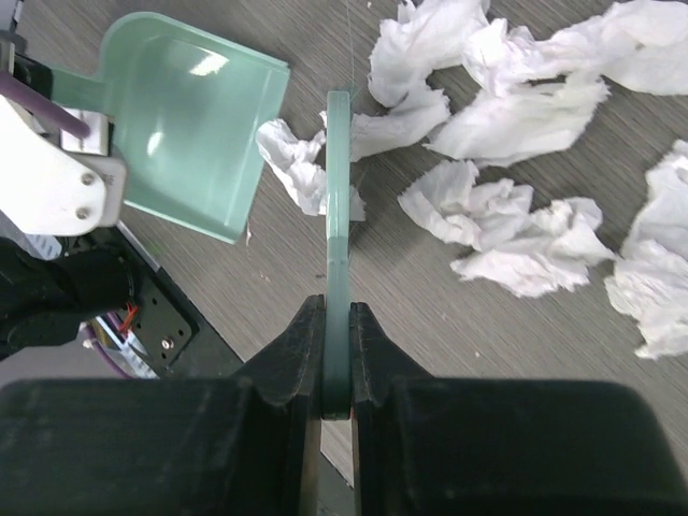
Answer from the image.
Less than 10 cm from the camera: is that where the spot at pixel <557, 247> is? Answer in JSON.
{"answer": false}
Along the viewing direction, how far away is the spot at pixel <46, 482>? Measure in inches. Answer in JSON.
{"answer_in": 1.2}
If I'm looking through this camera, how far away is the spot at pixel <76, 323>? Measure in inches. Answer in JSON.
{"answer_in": 13.5}
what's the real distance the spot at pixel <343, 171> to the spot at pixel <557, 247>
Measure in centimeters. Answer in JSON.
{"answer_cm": 14.7}
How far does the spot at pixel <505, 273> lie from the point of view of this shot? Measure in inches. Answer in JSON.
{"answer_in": 10.0}
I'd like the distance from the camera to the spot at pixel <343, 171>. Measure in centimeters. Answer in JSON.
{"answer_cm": 16.4}
